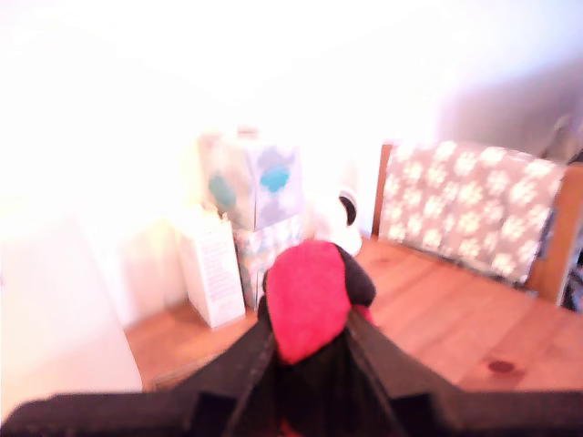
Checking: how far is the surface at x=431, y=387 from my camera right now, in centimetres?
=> 7.9 cm
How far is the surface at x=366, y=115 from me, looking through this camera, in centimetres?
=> 69.3 cm
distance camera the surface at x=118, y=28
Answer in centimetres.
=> 44.8 cm
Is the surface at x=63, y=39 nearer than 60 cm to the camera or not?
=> Yes
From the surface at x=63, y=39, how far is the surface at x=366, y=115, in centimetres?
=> 44.9 cm
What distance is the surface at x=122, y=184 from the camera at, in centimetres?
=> 51.0 cm
